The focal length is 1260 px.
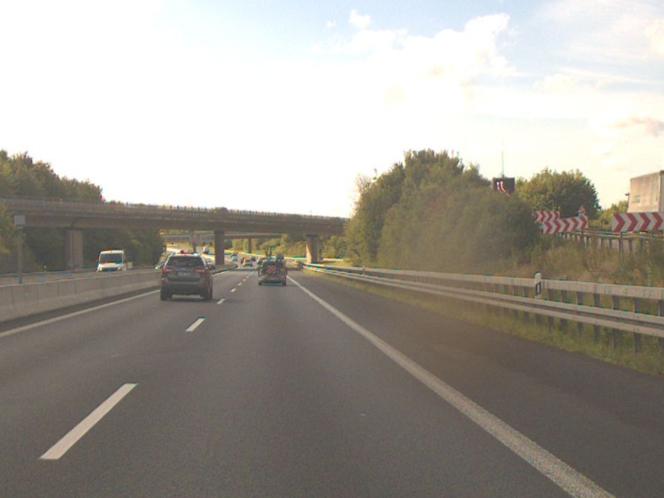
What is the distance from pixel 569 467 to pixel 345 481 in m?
1.85

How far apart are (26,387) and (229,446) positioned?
532cm

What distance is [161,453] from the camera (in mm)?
10007

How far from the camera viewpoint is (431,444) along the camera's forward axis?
10686mm

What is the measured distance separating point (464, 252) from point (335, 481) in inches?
2094

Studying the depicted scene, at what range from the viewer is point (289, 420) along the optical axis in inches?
483

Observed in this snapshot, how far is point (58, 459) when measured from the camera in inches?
381

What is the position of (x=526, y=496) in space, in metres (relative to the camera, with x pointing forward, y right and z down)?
(8.35, 1.28, 1.56)

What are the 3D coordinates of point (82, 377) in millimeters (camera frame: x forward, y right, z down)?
(16421, -3274, 1603)

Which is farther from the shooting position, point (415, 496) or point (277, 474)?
point (277, 474)

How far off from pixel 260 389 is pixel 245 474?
19.3 feet

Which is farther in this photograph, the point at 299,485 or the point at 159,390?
the point at 159,390

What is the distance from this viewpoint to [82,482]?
8.67 metres

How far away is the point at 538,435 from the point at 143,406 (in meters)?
4.28

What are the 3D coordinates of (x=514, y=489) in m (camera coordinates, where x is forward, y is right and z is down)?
(8.64, 1.25, 1.57)

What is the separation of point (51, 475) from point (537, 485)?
3.44 meters

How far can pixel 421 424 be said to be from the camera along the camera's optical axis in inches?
476

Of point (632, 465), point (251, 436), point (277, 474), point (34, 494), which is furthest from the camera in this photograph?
point (251, 436)

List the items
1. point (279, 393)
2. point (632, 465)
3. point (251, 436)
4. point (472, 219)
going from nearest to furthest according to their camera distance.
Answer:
point (632, 465) < point (251, 436) < point (279, 393) < point (472, 219)

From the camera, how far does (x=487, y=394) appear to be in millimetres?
14854

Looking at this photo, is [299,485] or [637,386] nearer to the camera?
[299,485]

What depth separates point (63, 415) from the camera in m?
12.3

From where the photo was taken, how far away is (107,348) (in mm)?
21556
